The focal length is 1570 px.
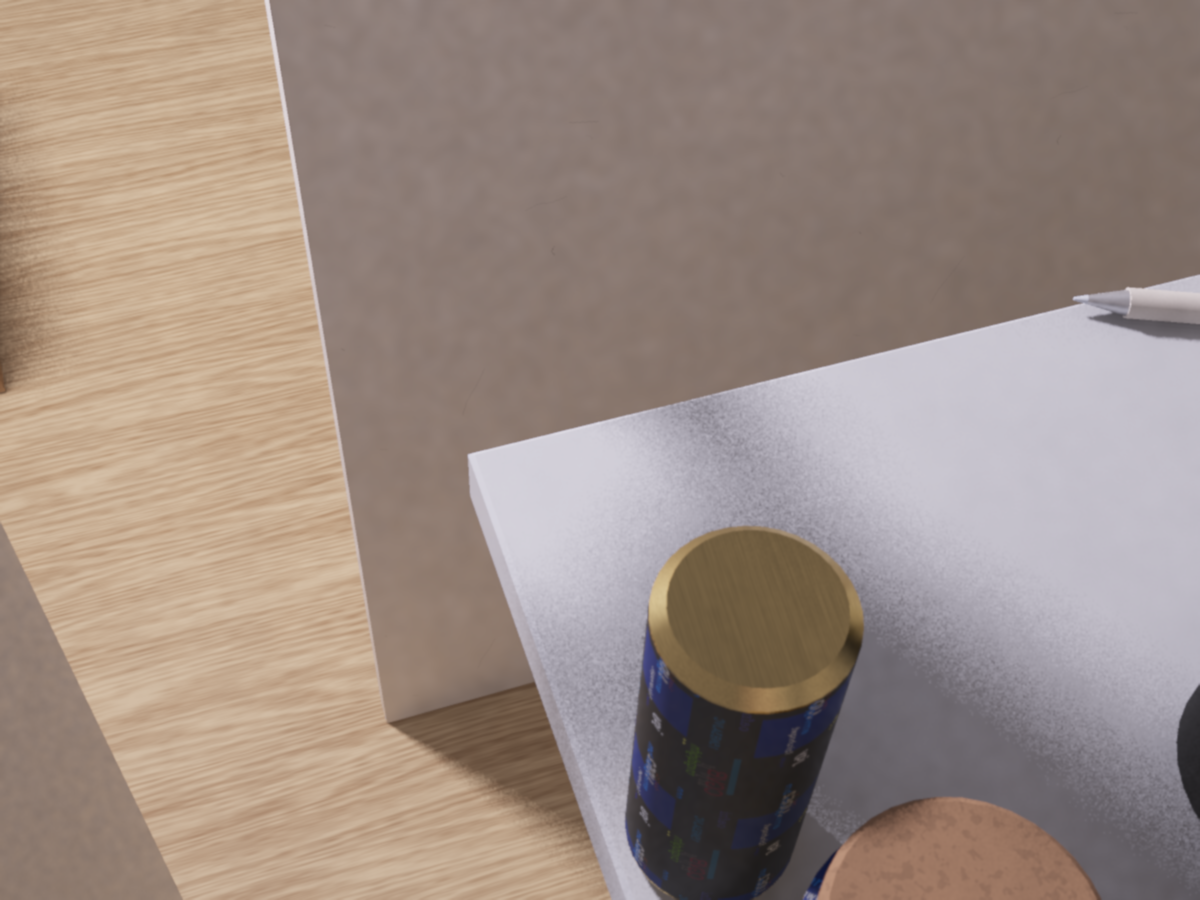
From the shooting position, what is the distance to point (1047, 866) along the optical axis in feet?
1.198

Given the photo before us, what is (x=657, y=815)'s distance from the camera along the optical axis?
1.434ft

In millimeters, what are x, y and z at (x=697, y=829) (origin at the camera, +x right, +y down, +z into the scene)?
(27, 104, 427)

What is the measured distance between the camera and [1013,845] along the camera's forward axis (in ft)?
1.207

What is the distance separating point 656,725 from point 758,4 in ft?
2.036

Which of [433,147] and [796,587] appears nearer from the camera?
[796,587]

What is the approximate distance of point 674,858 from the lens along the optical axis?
1.473ft

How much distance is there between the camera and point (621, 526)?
556 millimetres

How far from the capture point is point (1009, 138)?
3.580ft

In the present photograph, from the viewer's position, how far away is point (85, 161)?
1893 mm

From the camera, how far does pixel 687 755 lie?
0.398m

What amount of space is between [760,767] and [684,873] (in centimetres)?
7.6

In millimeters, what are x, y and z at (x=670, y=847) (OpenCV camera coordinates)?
(20, 113, 445)

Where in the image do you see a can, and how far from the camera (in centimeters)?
(736, 708), 36.9 centimeters

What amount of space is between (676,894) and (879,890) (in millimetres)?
119

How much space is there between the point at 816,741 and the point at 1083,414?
0.253 m

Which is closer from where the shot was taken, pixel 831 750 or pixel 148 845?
pixel 831 750

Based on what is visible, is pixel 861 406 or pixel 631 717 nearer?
pixel 631 717
